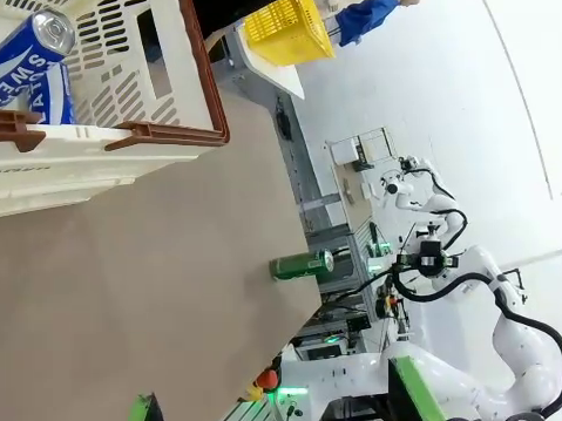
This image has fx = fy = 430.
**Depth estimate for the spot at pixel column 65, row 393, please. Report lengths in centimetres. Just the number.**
36

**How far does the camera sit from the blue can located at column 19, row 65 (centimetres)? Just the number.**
31

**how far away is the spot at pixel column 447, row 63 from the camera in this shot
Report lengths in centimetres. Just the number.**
386

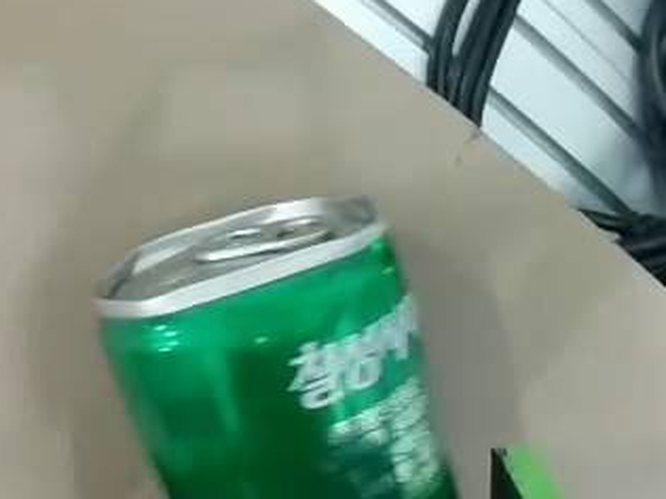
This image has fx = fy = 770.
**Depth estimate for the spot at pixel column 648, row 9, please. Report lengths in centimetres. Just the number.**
29

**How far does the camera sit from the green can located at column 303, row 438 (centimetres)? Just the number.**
10

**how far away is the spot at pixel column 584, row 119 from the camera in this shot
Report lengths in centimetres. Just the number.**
29

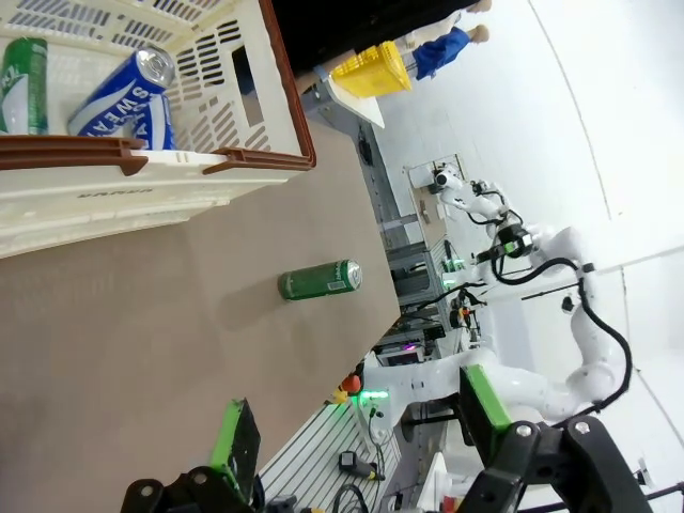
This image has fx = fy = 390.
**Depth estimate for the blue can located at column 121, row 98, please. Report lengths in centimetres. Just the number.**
31

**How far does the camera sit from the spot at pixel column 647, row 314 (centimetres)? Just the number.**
349

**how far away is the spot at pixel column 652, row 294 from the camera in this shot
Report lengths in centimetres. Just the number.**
342

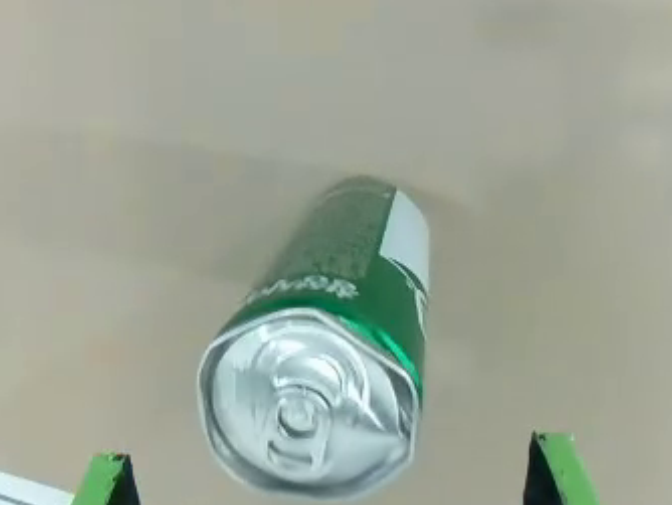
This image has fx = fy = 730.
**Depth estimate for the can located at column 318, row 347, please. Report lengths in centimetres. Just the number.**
16

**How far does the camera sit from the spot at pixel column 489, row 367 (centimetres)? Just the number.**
27

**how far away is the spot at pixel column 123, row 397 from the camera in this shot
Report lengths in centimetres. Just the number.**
30

